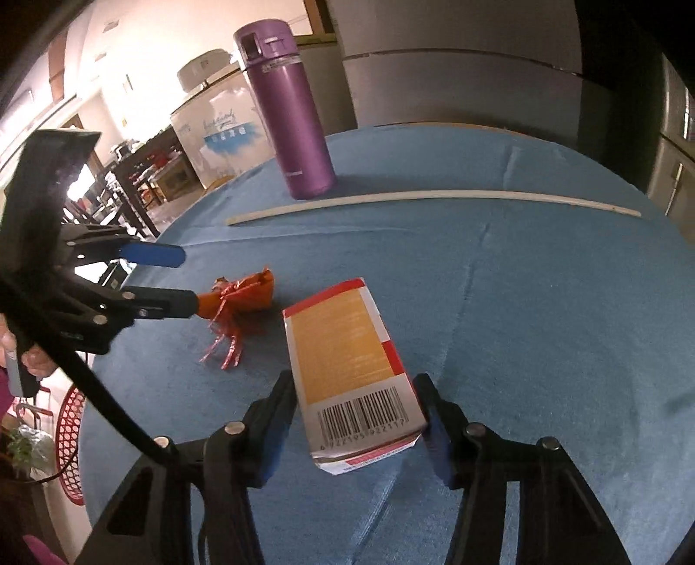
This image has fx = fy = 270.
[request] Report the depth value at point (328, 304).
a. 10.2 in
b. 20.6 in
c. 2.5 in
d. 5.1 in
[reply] d. 5.1 in
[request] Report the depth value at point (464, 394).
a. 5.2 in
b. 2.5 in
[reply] a. 5.2 in
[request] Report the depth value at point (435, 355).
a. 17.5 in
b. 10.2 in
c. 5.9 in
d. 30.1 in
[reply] c. 5.9 in
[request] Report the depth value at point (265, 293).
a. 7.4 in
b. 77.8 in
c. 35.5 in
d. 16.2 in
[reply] a. 7.4 in
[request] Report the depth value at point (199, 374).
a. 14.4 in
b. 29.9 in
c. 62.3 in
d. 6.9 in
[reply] d. 6.9 in
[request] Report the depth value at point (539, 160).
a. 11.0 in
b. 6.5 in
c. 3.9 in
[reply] a. 11.0 in
